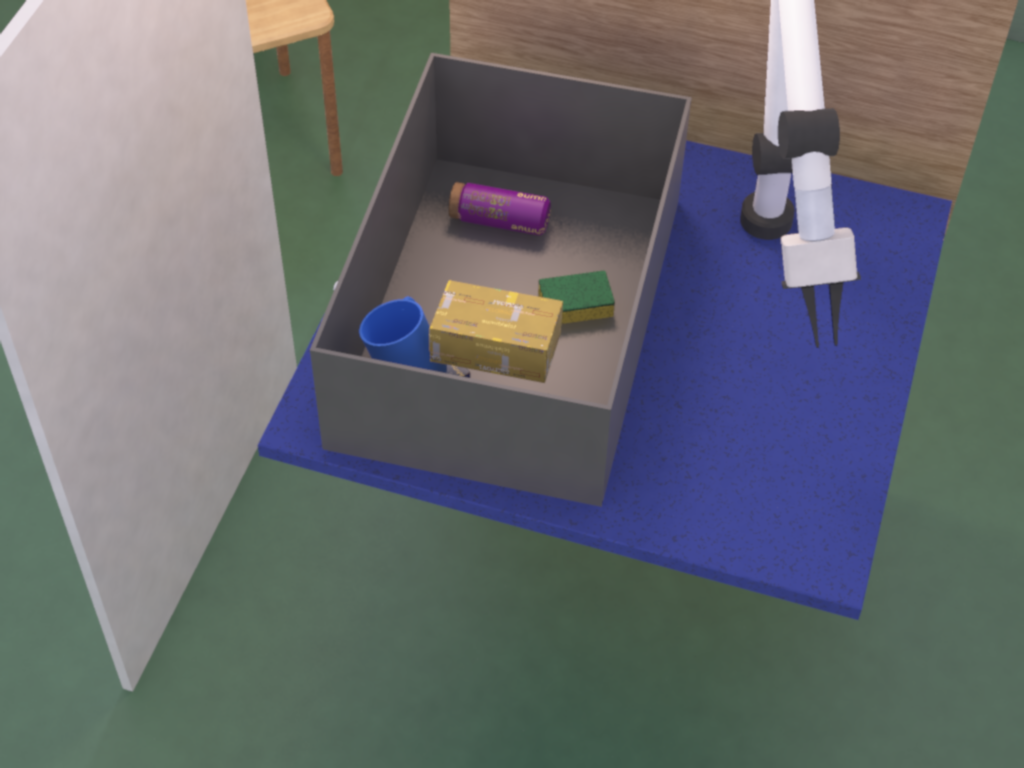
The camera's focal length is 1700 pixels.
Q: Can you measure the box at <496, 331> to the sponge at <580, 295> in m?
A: 0.30
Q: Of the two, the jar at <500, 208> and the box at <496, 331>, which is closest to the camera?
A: box
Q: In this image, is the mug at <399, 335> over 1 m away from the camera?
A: yep
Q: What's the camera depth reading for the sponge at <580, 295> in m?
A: 2.52
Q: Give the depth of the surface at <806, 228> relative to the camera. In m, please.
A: 2.26
